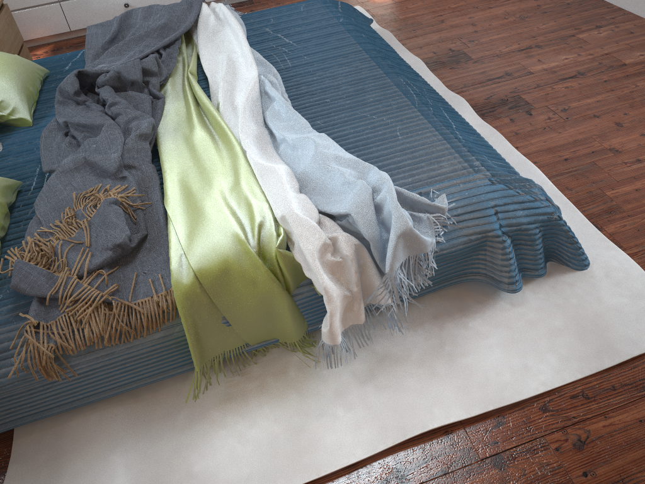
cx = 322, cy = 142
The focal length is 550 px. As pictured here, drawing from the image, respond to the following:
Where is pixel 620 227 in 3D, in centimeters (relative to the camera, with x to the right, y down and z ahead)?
(96, 27, 177)

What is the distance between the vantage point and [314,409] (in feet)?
4.50

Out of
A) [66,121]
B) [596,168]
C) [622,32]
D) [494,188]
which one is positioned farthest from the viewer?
[622,32]

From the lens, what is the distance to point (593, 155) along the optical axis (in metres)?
2.08

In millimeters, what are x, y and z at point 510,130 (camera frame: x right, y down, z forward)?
(779, -50, 2278)

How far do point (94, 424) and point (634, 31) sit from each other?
295cm

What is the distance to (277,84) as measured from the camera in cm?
208

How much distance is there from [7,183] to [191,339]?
84cm

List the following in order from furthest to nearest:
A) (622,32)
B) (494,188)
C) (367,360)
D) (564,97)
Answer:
(622,32) > (564,97) > (494,188) > (367,360)

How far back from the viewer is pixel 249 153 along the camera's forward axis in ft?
5.44

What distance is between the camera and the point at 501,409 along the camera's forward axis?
1.34m

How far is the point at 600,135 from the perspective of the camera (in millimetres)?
2180

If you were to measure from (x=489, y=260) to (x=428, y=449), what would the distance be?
1.70 ft

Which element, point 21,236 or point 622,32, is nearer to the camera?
point 21,236

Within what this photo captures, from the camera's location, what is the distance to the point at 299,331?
4.80 ft

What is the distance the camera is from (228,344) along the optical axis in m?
1.43

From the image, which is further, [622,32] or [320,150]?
[622,32]

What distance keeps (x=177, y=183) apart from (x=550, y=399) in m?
1.14

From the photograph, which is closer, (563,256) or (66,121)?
(563,256)

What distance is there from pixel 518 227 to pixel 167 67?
1452 mm

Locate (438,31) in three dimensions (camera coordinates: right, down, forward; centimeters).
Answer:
(66, -63, 314)

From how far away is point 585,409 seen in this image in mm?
1313

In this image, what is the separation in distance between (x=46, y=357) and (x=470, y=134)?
1400 millimetres
